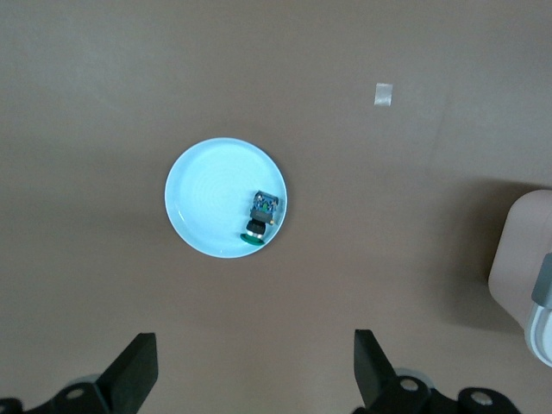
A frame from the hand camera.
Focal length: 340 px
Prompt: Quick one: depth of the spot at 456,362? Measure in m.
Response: 0.583

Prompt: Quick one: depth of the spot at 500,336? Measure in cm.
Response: 57.0

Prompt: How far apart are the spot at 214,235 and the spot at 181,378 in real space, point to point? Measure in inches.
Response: 11.0

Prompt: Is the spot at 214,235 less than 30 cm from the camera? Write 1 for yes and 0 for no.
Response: 0

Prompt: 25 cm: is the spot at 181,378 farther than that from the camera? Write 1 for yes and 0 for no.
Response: 1

